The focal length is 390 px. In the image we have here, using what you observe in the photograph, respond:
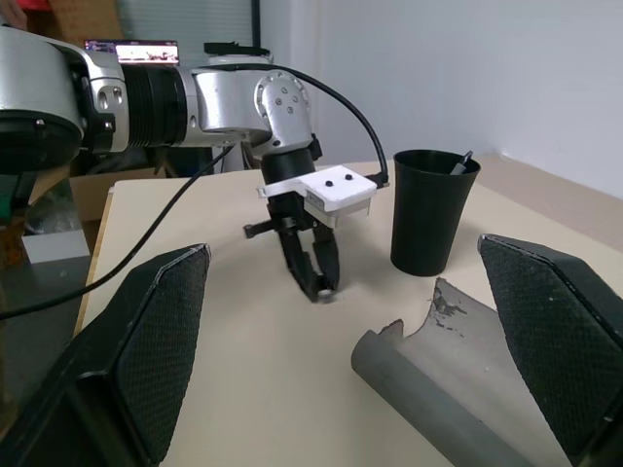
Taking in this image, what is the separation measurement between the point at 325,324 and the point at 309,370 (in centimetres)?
5.2

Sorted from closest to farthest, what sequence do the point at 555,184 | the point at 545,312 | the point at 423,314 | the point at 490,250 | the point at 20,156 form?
the point at 545,312 → the point at 490,250 → the point at 20,156 → the point at 423,314 → the point at 555,184

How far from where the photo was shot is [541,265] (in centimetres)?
7.5

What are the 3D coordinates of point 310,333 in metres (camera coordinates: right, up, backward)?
(0.003, -0.082, -0.311)

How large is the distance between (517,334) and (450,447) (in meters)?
0.175

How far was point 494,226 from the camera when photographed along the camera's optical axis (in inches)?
19.52

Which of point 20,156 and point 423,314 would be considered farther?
point 423,314

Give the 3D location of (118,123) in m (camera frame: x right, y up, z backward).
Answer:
(-0.123, 0.071, -0.250)

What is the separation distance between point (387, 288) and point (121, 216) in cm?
34.4

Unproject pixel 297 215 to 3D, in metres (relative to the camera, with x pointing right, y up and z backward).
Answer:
(-0.008, 0.014, -0.323)

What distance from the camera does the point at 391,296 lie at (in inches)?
14.13

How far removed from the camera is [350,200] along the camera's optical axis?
0.279 meters

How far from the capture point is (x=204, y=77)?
0.282 metres

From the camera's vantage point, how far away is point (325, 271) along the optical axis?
1.137 feet

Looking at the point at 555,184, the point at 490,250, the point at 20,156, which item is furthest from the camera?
the point at 555,184

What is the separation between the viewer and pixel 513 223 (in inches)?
19.98

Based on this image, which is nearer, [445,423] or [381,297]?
[445,423]

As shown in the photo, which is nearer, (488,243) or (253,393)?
(488,243)

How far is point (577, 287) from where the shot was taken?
0.067 m

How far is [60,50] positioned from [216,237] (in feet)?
0.805

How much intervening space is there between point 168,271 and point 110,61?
230mm

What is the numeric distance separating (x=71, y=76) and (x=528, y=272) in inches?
10.60

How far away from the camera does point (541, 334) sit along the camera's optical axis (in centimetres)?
7.4
